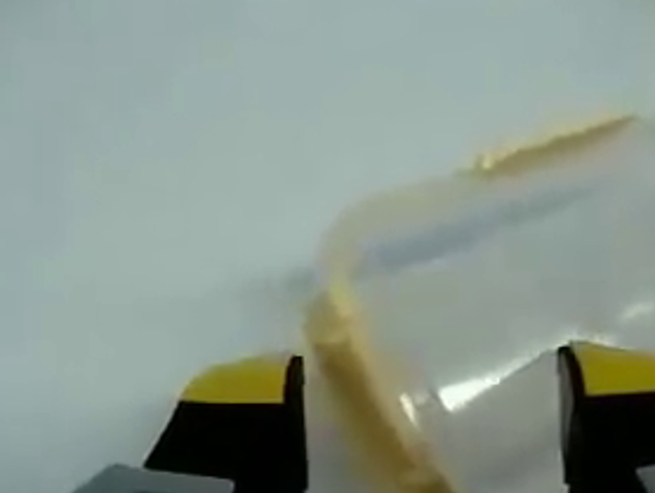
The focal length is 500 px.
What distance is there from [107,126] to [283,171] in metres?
0.088

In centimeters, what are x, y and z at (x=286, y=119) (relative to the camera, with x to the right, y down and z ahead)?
(-2.0, -5.9, 23.2)

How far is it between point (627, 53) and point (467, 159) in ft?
0.606

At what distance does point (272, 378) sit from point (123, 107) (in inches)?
6.74

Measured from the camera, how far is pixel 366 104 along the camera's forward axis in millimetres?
242

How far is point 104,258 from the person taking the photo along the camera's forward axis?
7.60 inches

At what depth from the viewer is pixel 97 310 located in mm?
184

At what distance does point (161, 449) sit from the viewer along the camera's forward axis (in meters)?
0.081

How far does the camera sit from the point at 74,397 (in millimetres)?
169

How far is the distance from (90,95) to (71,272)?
0.089m

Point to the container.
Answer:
(531, 296)

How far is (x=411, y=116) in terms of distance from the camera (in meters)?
0.243

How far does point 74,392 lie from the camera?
0.557 feet

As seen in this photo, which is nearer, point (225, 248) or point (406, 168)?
point (225, 248)

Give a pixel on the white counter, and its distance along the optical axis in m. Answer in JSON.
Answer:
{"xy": [71, 95], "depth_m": 0.219}

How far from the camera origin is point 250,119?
0.229m

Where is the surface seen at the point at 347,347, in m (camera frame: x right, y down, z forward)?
(0.004, 0.026, 0.128)

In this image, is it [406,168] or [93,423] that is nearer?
[93,423]

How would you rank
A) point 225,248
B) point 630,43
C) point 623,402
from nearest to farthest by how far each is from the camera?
point 623,402 < point 225,248 < point 630,43
